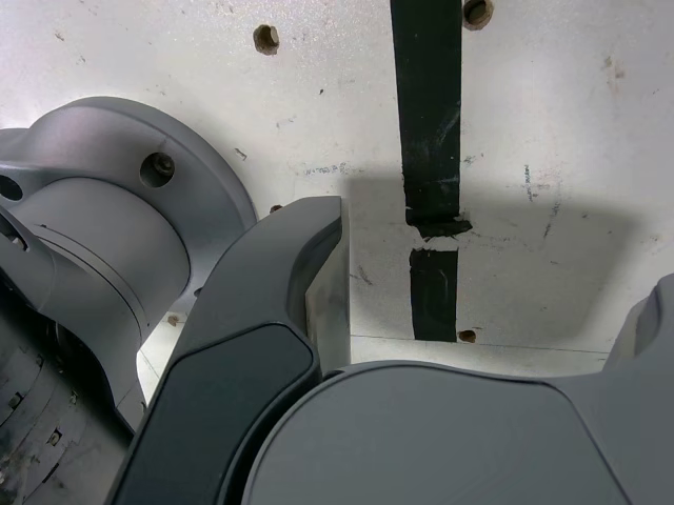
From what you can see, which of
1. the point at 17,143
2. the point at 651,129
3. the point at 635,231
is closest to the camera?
the point at 651,129

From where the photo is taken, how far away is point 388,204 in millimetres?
154

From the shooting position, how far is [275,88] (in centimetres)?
13.7

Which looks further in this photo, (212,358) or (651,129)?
(651,129)

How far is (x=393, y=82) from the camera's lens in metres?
0.13

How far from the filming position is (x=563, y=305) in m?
0.17

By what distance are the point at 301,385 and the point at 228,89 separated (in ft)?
0.37

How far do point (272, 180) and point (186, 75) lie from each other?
46 millimetres

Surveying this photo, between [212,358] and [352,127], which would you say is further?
[352,127]

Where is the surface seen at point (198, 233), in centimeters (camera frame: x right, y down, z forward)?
(-5.6, -0.8, 17.1)

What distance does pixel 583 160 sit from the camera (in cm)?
12.9

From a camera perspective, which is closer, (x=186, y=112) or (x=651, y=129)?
(x=651, y=129)

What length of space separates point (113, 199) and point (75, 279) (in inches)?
1.64

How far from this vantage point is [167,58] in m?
0.14

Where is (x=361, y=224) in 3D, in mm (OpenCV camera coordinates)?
(11, -11, 163)

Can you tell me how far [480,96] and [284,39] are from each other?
0.206ft

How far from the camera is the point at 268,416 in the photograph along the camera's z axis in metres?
0.06

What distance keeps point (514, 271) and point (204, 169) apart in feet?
0.41

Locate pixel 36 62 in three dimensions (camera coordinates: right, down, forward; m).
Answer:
(-0.110, -0.071, 0.151)

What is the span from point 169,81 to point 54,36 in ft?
0.14

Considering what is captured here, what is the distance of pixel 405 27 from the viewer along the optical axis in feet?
0.39

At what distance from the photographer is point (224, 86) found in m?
0.14

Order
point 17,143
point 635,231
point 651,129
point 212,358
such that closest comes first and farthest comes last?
1. point 212,358
2. point 651,129
3. point 635,231
4. point 17,143
